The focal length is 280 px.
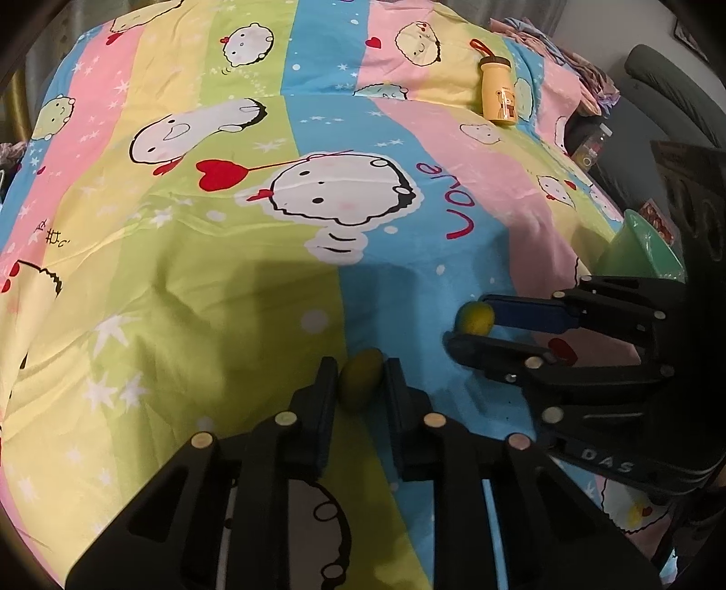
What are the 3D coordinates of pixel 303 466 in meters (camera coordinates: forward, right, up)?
(0.065, -0.017, -0.047)

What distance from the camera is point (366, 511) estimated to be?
0.093 meters

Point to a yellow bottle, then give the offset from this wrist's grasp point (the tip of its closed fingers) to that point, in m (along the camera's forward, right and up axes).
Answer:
(498, 98), offset (0.230, 0.240, 0.389)

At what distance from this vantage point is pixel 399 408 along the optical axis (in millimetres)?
85

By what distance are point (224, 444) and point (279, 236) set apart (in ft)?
0.327

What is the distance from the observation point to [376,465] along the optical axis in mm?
106

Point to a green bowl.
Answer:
[645,254]

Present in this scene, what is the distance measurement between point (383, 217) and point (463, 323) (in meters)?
0.073

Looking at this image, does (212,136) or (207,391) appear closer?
(207,391)

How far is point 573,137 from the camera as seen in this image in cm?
53.1

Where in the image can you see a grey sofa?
[658,100]

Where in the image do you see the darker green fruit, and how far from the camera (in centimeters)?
(360,379), 11.2 centimeters

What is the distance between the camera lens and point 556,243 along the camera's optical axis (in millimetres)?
175

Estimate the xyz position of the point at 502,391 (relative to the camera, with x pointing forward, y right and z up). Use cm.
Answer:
(13.4, 7.6, -5.2)

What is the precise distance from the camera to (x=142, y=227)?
0.116m

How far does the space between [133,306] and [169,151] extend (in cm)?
20.2

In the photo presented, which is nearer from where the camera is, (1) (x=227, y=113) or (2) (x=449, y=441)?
(2) (x=449, y=441)

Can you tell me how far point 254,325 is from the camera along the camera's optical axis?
11.3 cm

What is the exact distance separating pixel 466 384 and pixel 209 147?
0.261 m

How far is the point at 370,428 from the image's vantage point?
0.378ft

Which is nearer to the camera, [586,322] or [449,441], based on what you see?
[449,441]
